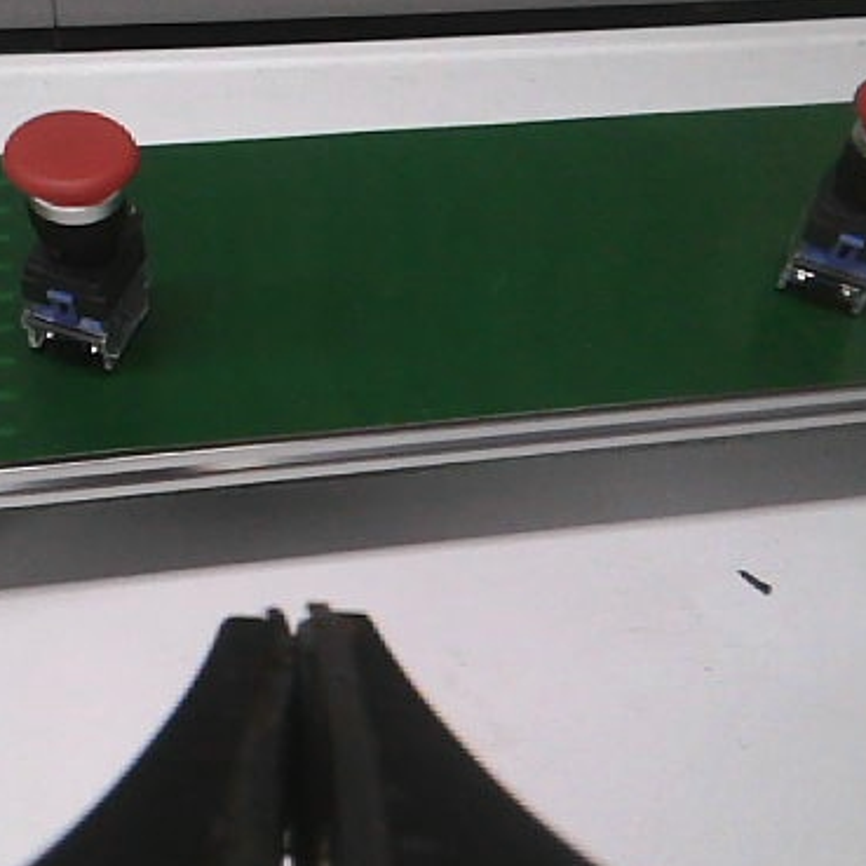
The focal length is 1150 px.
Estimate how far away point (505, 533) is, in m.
0.424
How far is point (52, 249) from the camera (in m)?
0.339
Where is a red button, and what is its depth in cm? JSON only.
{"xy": [73, 160], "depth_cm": 32.2}
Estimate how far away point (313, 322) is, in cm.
39.1
